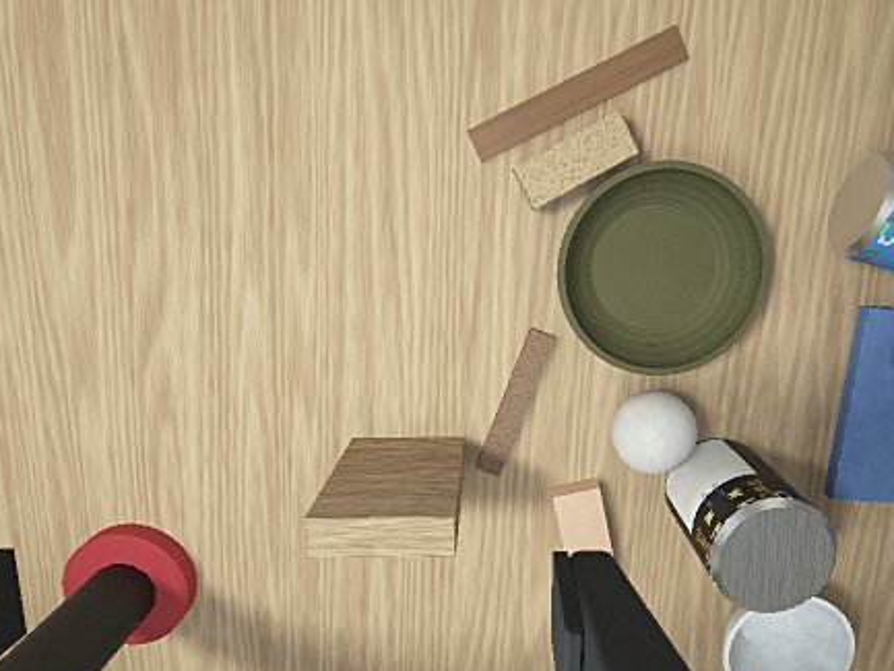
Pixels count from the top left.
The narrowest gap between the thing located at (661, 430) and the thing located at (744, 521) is 0.8 centimetres.
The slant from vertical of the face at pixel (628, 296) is 90 degrees.
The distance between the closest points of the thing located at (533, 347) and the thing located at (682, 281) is 1.9 centimetres.
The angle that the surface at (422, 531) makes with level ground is 0 degrees.
